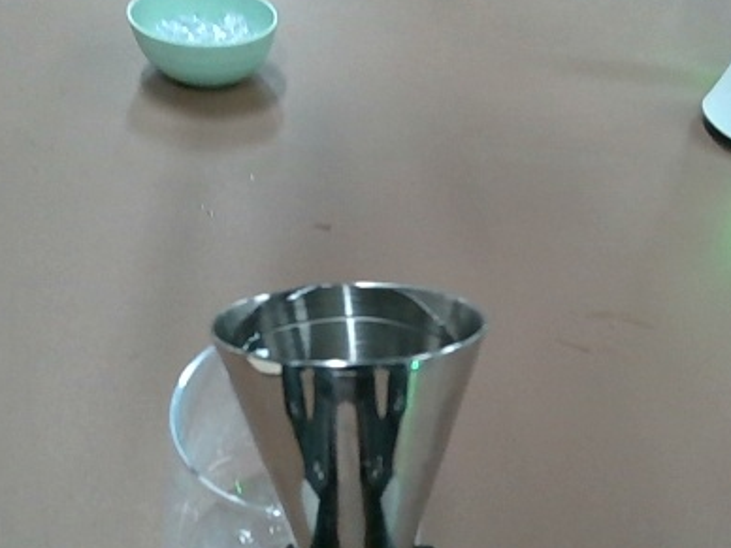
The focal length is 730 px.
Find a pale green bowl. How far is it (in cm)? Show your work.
Pixel: (202, 61)
Endpoints: (132, 34), (274, 34)
Apparent span = 274 − 132 = 142 px
Physical span ≈ 12.1 cm
Depth = focal length × physical span / apparent span = 730 × 12.1 / 142 = 62.2 cm
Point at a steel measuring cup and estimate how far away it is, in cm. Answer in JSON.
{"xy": [351, 392], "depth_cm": 10.4}
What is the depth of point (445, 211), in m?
0.588
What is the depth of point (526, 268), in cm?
54.8
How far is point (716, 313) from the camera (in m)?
0.537
